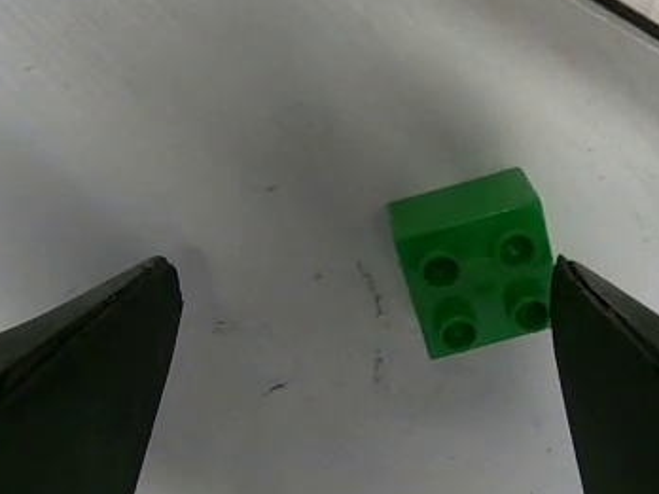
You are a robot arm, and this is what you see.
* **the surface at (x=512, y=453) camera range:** 202 millimetres
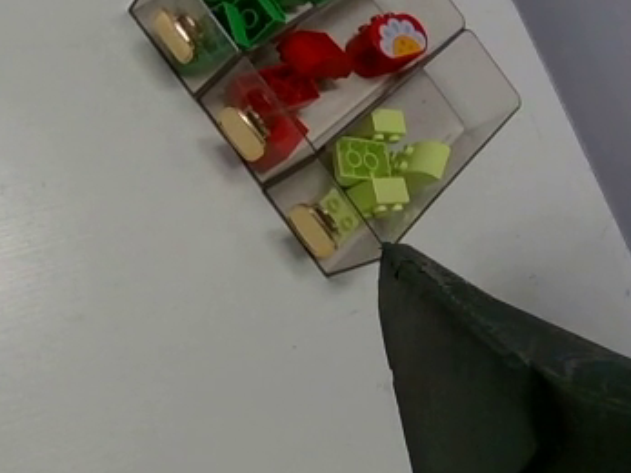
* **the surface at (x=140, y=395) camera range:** 414 millimetres
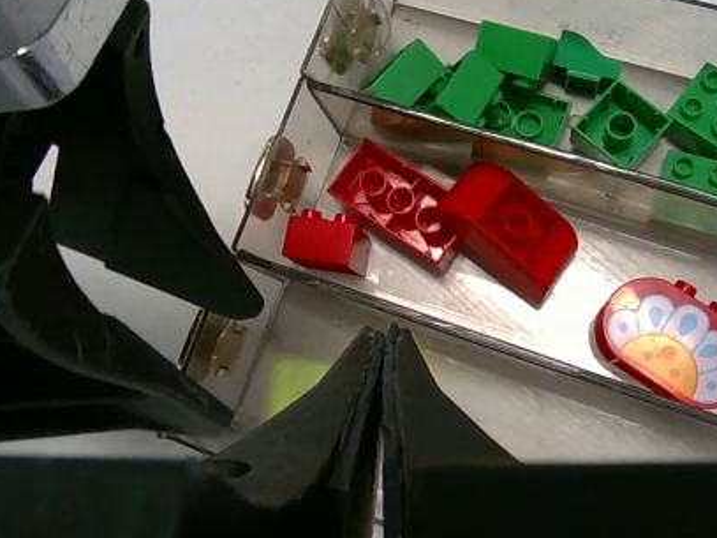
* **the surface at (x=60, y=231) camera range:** 235 millimetres
